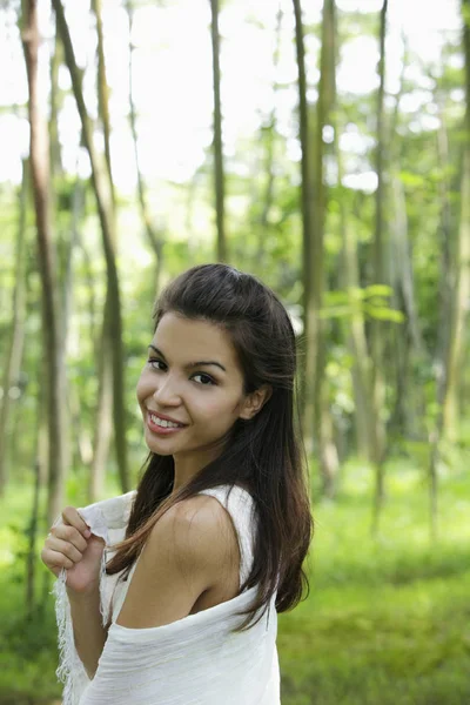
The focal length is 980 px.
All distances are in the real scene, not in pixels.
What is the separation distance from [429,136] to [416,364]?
368cm

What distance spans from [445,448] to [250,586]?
7.72 m

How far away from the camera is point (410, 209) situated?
38.3 ft

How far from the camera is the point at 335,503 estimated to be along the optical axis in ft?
27.4

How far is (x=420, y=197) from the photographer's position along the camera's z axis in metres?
9.69

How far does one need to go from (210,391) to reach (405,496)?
735cm

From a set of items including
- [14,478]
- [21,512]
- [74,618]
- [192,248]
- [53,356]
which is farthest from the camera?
[14,478]

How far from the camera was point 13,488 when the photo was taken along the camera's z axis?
1159cm

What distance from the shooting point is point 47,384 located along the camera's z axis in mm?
3619

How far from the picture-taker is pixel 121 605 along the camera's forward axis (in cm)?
148

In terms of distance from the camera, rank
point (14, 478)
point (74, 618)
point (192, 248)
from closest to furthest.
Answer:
point (74, 618), point (192, 248), point (14, 478)

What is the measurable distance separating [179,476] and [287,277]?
11.5 m

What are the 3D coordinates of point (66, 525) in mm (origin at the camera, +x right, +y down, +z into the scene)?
(-263, 271, 1531)

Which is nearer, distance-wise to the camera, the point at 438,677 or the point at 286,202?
the point at 438,677

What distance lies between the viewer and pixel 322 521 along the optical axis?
23.9 ft

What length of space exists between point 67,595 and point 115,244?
174cm

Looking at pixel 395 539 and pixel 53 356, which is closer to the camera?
pixel 53 356

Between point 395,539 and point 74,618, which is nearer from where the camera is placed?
point 74,618

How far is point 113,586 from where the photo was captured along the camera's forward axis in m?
1.57

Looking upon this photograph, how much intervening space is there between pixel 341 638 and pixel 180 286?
123 inches

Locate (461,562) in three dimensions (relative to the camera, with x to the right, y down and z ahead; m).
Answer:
(1.35, 1.25, 5.86)

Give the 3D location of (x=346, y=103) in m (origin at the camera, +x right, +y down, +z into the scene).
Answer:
(1.08, -2.42, 9.54)

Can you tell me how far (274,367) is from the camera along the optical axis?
1572mm
